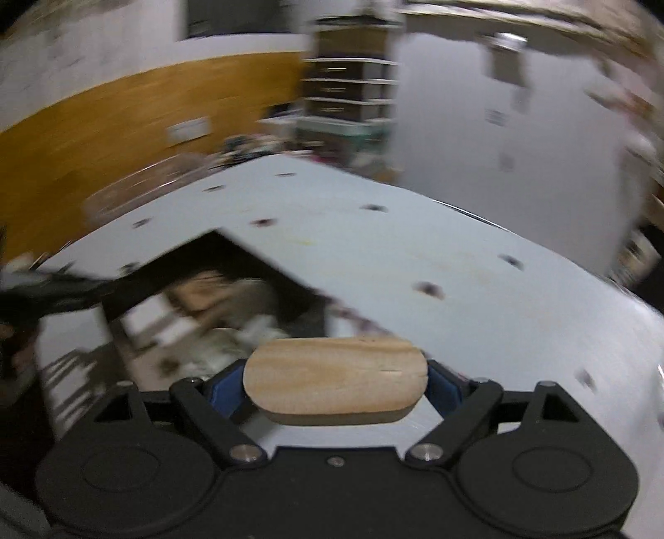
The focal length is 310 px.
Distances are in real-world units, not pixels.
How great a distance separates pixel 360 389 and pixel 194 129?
140.3 centimetres

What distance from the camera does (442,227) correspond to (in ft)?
1.687

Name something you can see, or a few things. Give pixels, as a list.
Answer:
- oval wooden block (336, 379)

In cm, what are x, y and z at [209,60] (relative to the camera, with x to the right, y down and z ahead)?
(-56.3, -98.6, 98.5)

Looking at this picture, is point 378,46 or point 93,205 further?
point 378,46

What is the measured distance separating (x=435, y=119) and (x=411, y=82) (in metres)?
0.201

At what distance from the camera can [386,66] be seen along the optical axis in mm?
1057

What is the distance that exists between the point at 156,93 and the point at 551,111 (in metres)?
1.524

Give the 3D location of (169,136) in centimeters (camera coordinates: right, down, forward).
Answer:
(-71.2, -63.6, 104.3)

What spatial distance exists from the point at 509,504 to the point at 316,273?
38.3cm

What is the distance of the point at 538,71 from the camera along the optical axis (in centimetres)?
73.7

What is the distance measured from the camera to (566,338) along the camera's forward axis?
31.9 centimetres

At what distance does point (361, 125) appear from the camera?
1.136m

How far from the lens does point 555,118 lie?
799 millimetres

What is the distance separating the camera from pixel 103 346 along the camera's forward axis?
0.297 metres

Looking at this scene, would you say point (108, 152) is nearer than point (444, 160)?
Yes

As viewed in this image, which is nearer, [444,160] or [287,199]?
[287,199]

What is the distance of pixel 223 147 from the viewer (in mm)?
1174
